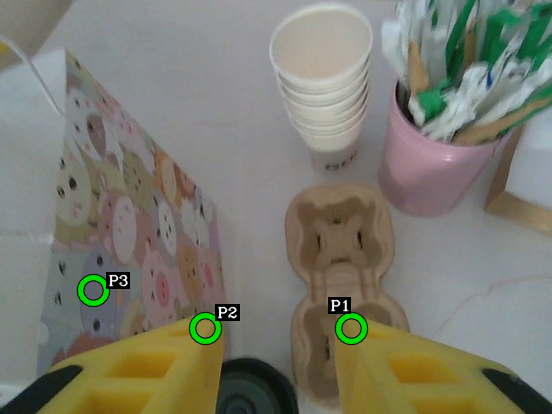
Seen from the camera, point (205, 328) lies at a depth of 3.1 in.
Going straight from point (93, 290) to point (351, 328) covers 6.3 in.
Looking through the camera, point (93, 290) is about 7.4 in away.
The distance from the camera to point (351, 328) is 3.2 in.
